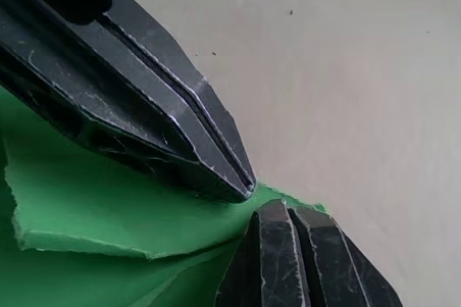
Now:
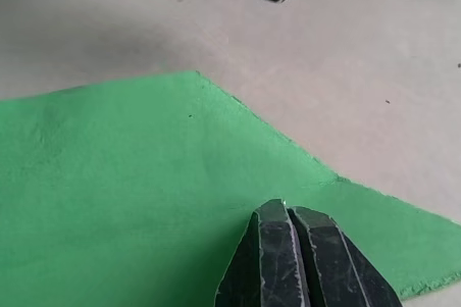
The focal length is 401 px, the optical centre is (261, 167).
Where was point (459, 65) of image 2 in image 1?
[295, 8]
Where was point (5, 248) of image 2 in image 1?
out of view
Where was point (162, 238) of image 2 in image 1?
out of view
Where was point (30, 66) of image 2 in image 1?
out of view
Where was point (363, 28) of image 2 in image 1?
out of view
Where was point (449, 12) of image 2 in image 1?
out of view
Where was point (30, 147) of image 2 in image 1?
out of view
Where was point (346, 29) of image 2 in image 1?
out of view
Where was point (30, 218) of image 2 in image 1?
out of view
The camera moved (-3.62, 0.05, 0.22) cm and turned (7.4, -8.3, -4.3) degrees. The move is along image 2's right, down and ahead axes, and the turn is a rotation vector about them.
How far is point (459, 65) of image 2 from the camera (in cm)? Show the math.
Same point in image 1: (295, 8)
Lens distortion: small
With the camera's turn undone = (295, 8) rotated by (-7.4, 8.3, 4.3) degrees = (362, 67)
Shift in x = 362 − 459 = -97 px
Pixels from centre = 362 − 261 = 101 px
Depth = (focal length × move right − pixels from centre × move ahead) ÷ shift = (401 × (-3.62) − 101 × 0.22) ÷ (-97) = (-1451.62 − 22.22) ÷ (-97) = -1473.84 ÷ (-97) = 15.2 cm
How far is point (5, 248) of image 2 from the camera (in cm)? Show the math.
Same point in image 1: out of view, so can't triangulate
Depth ≈ 10.0 cm
